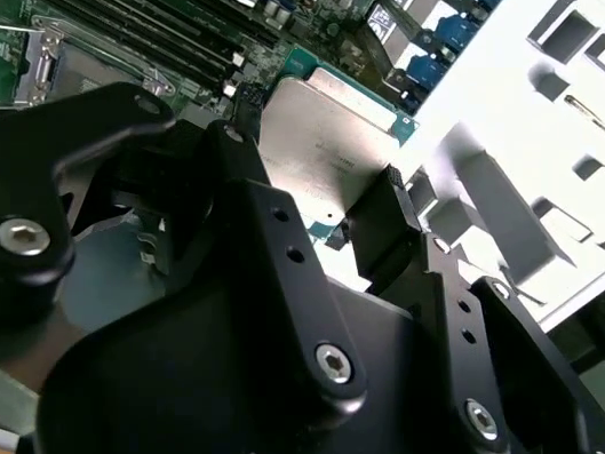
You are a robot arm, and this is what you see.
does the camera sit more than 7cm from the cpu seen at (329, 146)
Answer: Yes
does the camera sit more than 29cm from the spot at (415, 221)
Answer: No
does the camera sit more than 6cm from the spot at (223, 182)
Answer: Yes
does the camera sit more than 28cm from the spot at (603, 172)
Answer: Yes
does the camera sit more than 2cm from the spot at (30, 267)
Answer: Yes
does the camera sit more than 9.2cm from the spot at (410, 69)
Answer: Yes
